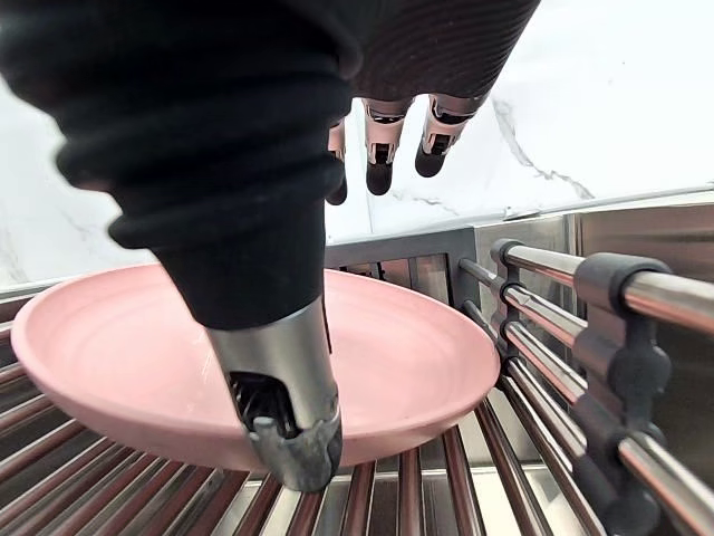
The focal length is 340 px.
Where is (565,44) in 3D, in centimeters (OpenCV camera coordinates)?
(24.3, -26.8, 37.5)

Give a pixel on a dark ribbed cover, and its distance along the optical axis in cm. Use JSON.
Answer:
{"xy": [189, 123], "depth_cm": 4.2}

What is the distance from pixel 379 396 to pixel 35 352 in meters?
0.128

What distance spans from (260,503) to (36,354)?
97 mm

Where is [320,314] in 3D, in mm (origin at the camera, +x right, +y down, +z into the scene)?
(-6, 6, 67)

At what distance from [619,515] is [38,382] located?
5.40 inches

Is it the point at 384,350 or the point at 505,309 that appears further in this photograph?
the point at 384,350

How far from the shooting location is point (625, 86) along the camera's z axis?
1.209ft

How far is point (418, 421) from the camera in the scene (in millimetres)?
91

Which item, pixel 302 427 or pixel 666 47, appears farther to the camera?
pixel 666 47

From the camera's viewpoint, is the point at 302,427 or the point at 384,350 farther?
the point at 384,350

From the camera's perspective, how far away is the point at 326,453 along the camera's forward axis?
7.5 cm

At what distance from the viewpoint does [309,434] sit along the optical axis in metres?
0.071

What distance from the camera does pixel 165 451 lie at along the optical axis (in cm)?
7.7

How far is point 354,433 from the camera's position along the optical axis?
8.3 centimetres

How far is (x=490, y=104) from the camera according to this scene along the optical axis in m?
0.389

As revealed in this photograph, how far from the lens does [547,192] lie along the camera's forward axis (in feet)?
1.267

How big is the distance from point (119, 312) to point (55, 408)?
0.060m
